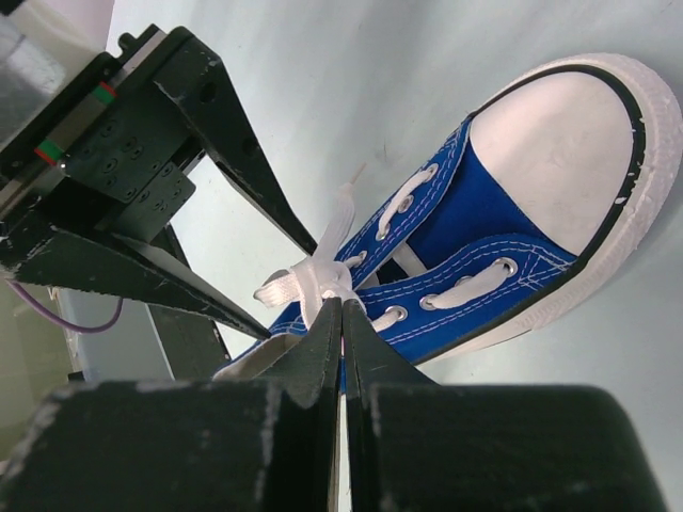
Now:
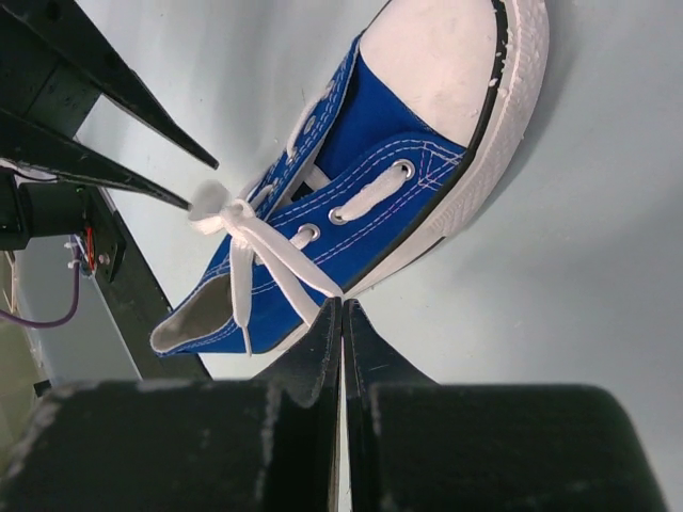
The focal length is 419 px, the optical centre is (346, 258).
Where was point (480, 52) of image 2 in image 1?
[611, 170]
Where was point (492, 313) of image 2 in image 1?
hidden
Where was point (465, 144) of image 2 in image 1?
[577, 253]
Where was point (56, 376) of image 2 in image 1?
[90, 368]
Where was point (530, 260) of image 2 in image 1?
[625, 368]
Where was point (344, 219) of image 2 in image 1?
[434, 305]
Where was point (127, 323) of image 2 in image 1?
[169, 336]
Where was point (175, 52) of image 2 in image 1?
[249, 85]
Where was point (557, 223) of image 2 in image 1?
[661, 337]
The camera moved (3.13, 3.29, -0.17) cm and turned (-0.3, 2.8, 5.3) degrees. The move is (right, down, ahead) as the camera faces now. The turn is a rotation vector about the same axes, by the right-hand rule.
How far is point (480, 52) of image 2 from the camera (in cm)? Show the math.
Match in image 1: (611, 170)
Lens distortion: small
Corrected for the turn = (611, 170) rotated by (0.3, -2.8, -5.3) degrees = (575, 148)
Disparity in y = 148 − 52 = 96 px
Pixels from centre = 148 − 258 = -110 px
Depth = (focal length × move down − pixels from centre × move ahead) / disparity = (419 × 3.29 − (-110) × (-0.17)) / 96 = (1378.51 − 18.7) / 96 = 1359.81 / 96 = 14.2 cm
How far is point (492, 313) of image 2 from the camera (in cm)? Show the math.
Match in image 1: hidden, so can't triangulate
Depth ≈ 19.1 cm
